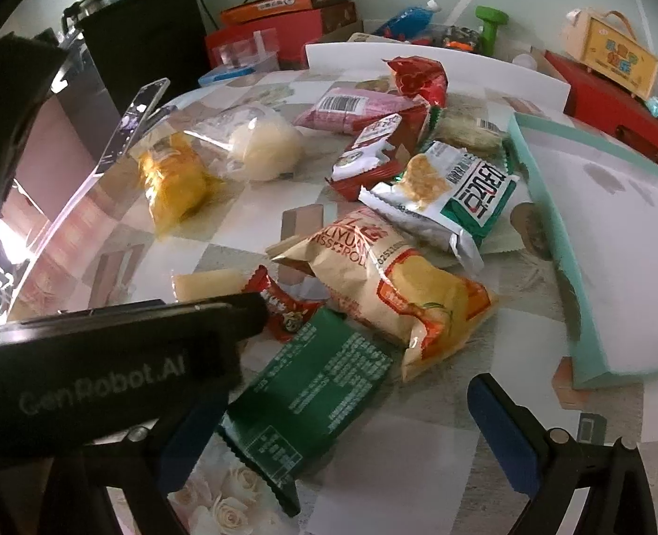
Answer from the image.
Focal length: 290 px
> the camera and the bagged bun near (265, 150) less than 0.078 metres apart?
no
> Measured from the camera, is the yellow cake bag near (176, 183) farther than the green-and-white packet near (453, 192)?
yes
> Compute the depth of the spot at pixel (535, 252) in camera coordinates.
0.148 metres
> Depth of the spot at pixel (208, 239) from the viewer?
0.190 metres
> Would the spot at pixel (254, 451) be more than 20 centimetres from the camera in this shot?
no
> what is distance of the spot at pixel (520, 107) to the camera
0.249 metres
